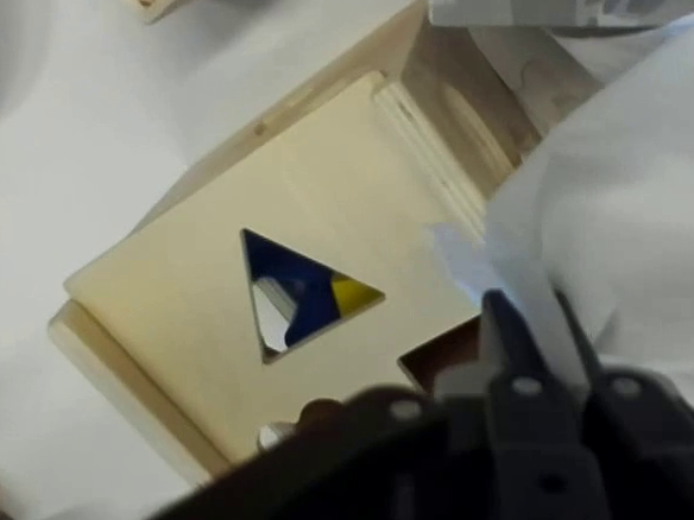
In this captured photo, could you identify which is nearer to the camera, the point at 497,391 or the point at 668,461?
the point at 668,461

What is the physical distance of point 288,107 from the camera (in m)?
0.339

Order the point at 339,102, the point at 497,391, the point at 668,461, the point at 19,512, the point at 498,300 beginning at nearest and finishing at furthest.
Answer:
1. the point at 668,461
2. the point at 497,391
3. the point at 498,300
4. the point at 339,102
5. the point at 19,512

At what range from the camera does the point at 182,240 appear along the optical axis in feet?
0.850

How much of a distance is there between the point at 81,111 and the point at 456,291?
0.217 metres

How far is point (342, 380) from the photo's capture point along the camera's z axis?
0.896ft

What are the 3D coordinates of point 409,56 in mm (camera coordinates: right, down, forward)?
(17, -57, 241)

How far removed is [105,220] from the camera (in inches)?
16.23

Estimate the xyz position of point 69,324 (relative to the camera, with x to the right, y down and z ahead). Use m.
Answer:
(-0.086, 0.020, 0.271)

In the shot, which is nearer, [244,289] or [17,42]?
[244,289]

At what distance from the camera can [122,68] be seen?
14.87 inches

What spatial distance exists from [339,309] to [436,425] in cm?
15.5

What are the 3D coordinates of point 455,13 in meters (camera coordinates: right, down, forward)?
(0.027, -0.062, 0.217)

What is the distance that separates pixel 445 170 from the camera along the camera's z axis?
0.227m

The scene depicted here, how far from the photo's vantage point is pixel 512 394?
125 mm

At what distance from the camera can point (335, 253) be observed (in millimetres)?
253

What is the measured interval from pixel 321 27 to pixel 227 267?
0.450 ft

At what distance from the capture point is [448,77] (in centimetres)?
26.9

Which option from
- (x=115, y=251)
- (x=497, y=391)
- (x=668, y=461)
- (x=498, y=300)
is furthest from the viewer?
(x=115, y=251)

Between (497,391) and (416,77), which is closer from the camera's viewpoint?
(497,391)

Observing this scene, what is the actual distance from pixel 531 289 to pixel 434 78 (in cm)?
10.4

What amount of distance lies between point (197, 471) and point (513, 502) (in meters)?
0.210

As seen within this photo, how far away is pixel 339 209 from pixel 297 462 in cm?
14.2
